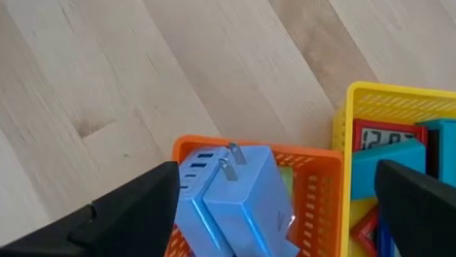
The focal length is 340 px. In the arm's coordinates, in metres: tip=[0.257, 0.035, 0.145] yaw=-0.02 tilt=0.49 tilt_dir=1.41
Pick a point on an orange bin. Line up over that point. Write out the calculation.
Orange bin: pixel (305, 153)
Where the gripper would land: (258, 171)
Error right in the image ≈ 0.033 m
Error up in the image ≈ 0.011 m
Image right, in the arm's axes = (cos(yaw), sin(yaw)) = (cos(-0.02), sin(-0.02)) = (1.000, -0.020)
Image up, in the arm's axes = (-sin(yaw), cos(yaw)) = (0.020, 1.000)
Move = error right * image right + error up * image up = 0.033 * (1.000, -0.020) + 0.011 * (0.020, 1.000) = (0.033, 0.010) m
Goal = tip + move = (0.257, 0.035) + (0.033, 0.010) = (0.290, 0.045) m
Length of the move = sqrt(0.033^2 + 0.010^2) = 0.034 m
Lined up before moving (within 0.02 m)? 0.034 >= 0.02, so no
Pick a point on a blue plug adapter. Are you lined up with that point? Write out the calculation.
Blue plug adapter: pixel (230, 210)
Where the gripper would land: (258, 171)
Error right in the image ≈ -0.016 m
Error up in the image ≈ -0.020 m
Image right, in the arm's axes = (cos(yaw), sin(yaw)) = (cos(-0.02), sin(-0.02)) = (1.000, -0.020)
Image up, in the arm's axes = (-sin(yaw), cos(yaw)) = (0.020, 1.000)
Move = error right * image right + error up * image up = -0.016 * (1.000, -0.020) + (-0.020) * (0.020, 1.000) = (-0.016, -0.020) m
Goal = tip + move = (0.257, 0.035) + (-0.016, -0.020) = (0.241, 0.015) m
Length of the move = sqrt((-0.016)^2 + (-0.020)^2) = 0.026 m
Lined up (within 0.02 m)? 0.026 >= 0.02, so no
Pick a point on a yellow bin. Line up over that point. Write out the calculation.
Yellow bin: pixel (416, 95)
Where the gripper would land: (258, 171)
Error right in the image ≈ 0.113 m
Error up in the image ≈ 0.051 m
Image right, in the arm's axes = (cos(yaw), sin(yaw)) = (cos(-0.02), sin(-0.02)) = (1.000, -0.020)
Image up, in the arm's axes = (-sin(yaw), cos(yaw)) = (0.020, 1.000)
Move = error right * image right + error up * image up = 0.113 * (1.000, -0.020) + 0.051 * (0.020, 1.000) = (0.114, 0.049) m
Goal = tip + move = (0.257, 0.035) + (0.114, 0.049) = (0.371, 0.084) m
Length of the move = sqrt(0.114^2 + 0.049^2) = 0.124 m
Lined up before moving (within 0.02 m)? 0.124 >= 0.02, so no
